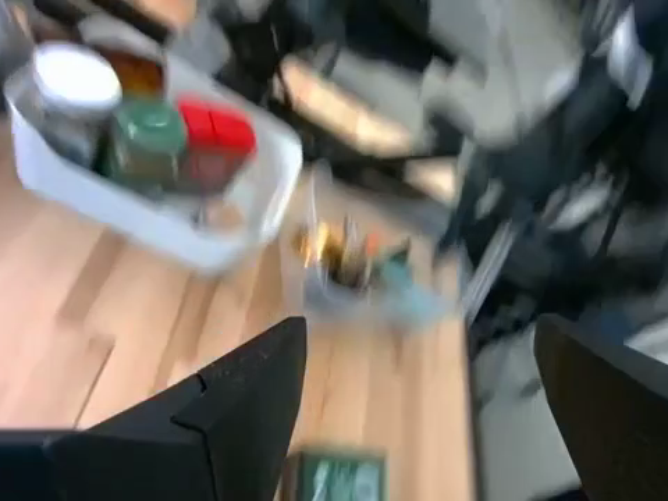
Where, right or left, would the green seasoning can at 148,145 be in a left-right mirrored copy of the picture? Right.
If the green seasoning can at 148,145 were slid right in the camera's view with the gripper held still, would the two get closer? Yes.
Swinging the camera left or right: which one points it more away from the white bin at 153,223? Right.
